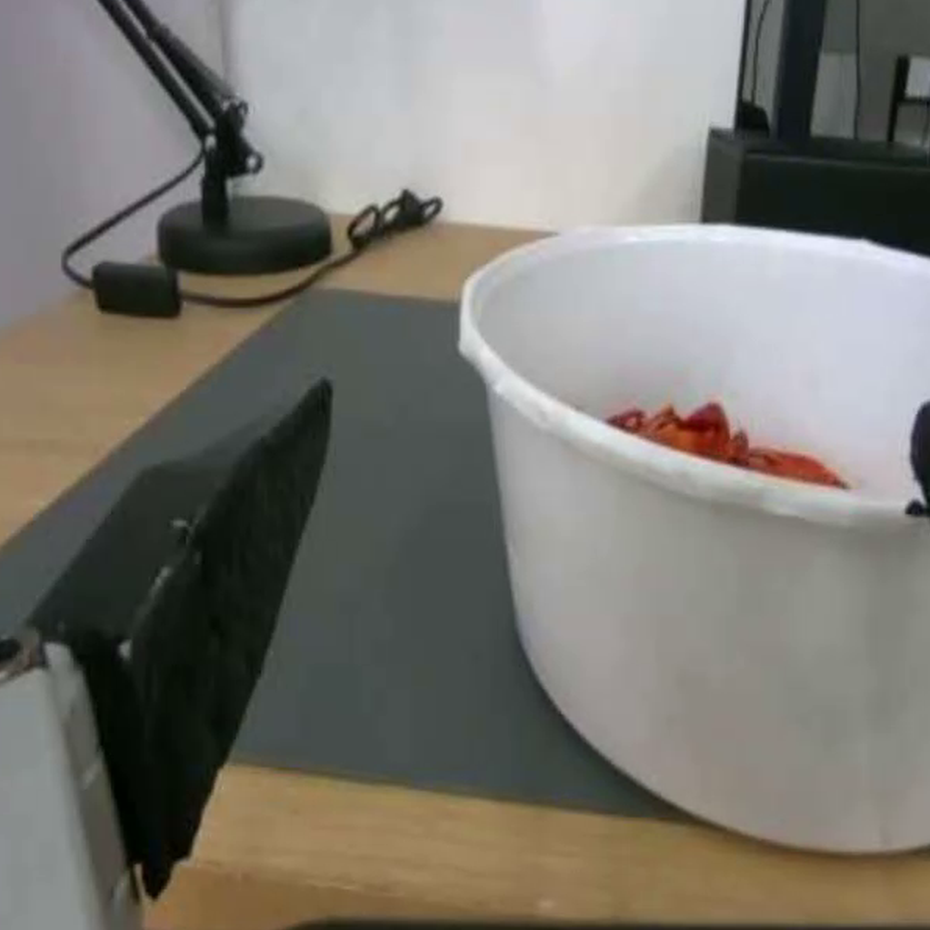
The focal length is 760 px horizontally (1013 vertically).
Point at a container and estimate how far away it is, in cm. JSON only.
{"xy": [757, 640], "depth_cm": 18.9}
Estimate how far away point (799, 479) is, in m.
0.340
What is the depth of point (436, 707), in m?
0.251
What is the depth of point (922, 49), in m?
1.706
